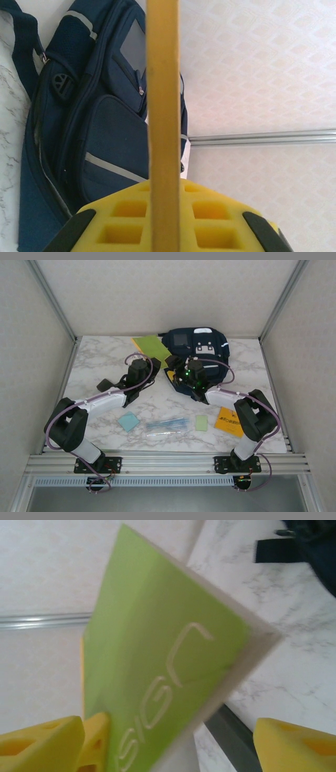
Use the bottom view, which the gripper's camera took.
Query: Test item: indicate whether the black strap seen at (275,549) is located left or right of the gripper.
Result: right
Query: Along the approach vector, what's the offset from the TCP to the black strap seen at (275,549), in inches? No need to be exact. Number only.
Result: 7
